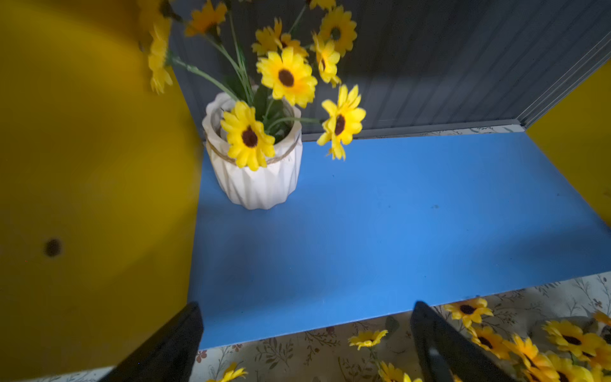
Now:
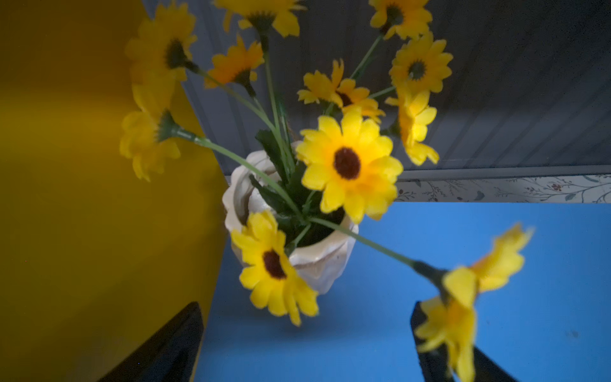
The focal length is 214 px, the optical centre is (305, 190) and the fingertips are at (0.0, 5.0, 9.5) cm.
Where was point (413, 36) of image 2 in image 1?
[328, 7]
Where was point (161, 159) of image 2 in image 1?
[163, 83]
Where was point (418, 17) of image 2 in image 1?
out of view
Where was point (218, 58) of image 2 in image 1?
[195, 13]
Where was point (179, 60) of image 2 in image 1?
[168, 12]
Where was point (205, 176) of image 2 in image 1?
[182, 117]
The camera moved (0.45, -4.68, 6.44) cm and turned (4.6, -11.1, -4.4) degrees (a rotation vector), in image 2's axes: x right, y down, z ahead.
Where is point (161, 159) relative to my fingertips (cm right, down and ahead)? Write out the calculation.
Match in image 1: (163, 83)
Lens distortion: small
Without the rotation = (163, 83) rotated by (-4.6, 11.1, 4.4) degrees = (227, 105)
Parallax in x = 227 - 161 = 66 px
Pixels from centre = 227 - 305 = -78 px
Depth = (focal length × move right - pixels from centre × move ahead) / parallax = (214 × 0.45 - (-78) × 6.44) / 66 = (96.3 - (-502.32)) / 66 = 598.62 / 66 = 9.1 cm
Right of the camera = (x - centre x) × depth / focal length = (161 - 305) × 9.1 / 214 = -6.1 cm
Down from the camera = (y - centre y) × depth / focal length = (159 - 190) × 9.1 / 214 = -1.3 cm
From the fingertips = (right, down, depth) - fingertips = (-6.1, -1.3, 9.1) - (0.0, 5.0, 9.5) = (-6.1, -6.3, -0.4) cm
Is that point where the fingertips would close? no
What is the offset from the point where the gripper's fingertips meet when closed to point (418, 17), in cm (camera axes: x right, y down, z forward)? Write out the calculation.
Match in image 1: out of view, so can't triangulate
Estimated depth ≈ 10.8 cm
Right of the camera ≈ 5.7 cm
Down from the camera ≈ -8.2 cm
From the fingertips = (right, down, depth) - fingertips = (5.7, -8.2, 10.8) - (0.0, 5.0, 9.5) = (5.7, -13.2, 1.3) cm
Is that point where the fingertips would close? no
